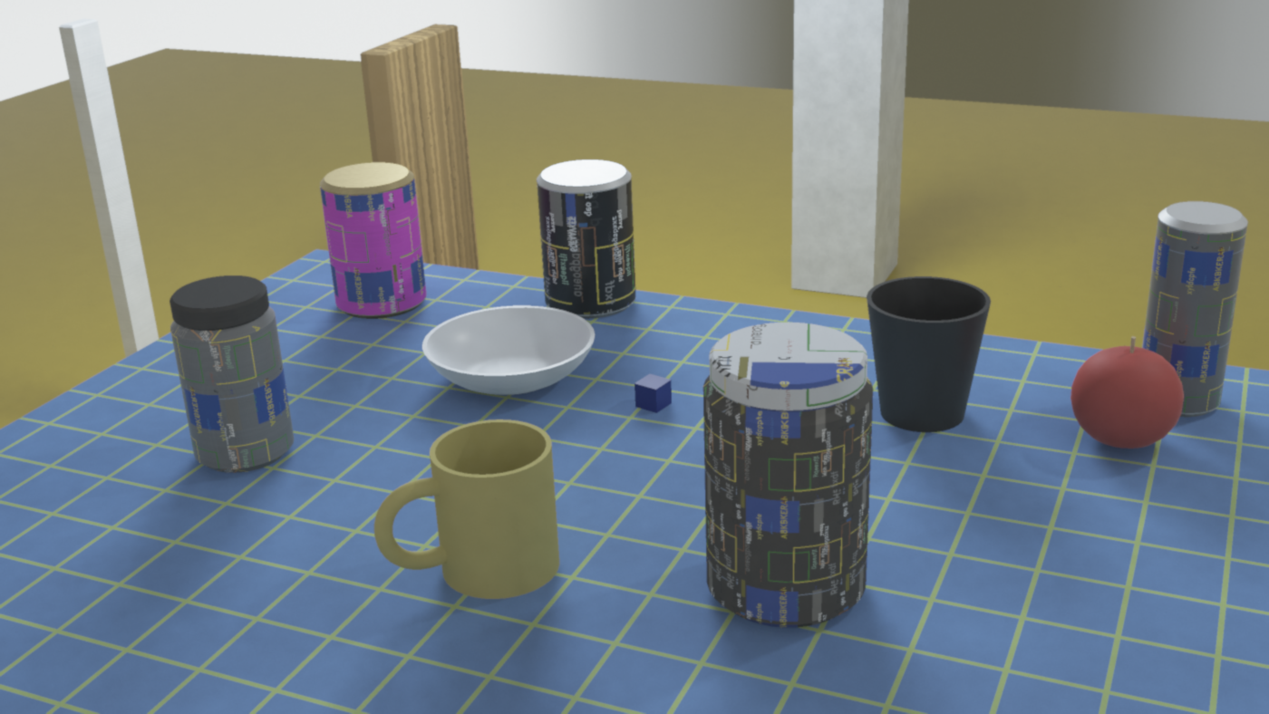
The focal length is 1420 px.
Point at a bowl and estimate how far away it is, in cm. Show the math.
Pixel: (508, 348)
Endpoints: (423, 350), (589, 350)
Size in the image = 589 - 423 = 166 px
True size ~ 11.9 cm
Distance = focal length * true size / size in the image = 1420 * 11.9 / 166 = 101.8 cm
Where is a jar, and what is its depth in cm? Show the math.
Pixel: (787, 473)
Endpoints: (788, 323), (788, 627)
Size in the image = 627 - 323 = 304 px
True size ~ 15.7 cm
Distance = focal length * true size / size in the image = 1420 * 15.7 / 304 = 73.3 cm
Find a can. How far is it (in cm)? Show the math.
Pixel: (1196, 296)
Endpoints: (1180, 378), (1205, 202)
Size in the image = sqrt((1205 - 1180)**2 + (378 - 202)**2) = 178 px
True size ~ 11.4 cm
Distance = focal length * true size / size in the image = 1420 * 11.4 / 178 = 90.9 cm
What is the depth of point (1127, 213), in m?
4.02
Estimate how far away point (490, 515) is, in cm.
75.3
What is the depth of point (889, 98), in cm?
339.3
